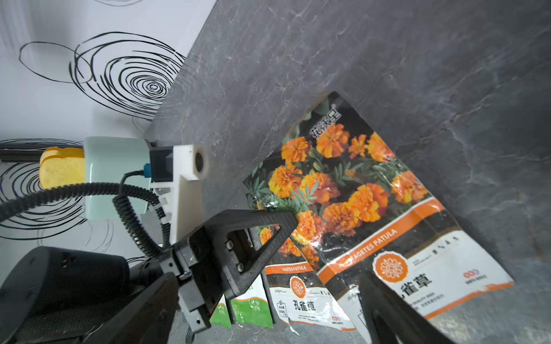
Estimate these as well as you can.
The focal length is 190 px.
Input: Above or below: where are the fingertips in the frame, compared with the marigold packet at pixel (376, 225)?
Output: below
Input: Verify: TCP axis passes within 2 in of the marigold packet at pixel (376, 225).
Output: nope
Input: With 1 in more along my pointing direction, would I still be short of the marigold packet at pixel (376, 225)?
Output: yep
